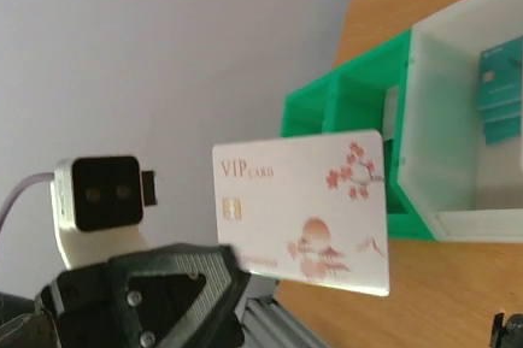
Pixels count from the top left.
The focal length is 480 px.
**Seen through the front of a slide of this image, which side holds the white bin located at (510, 187), left or right?**
right

**Should a hand pushing the teal credit card located at (499, 88) toward the gripper rest on its left side, camera's view?**
no

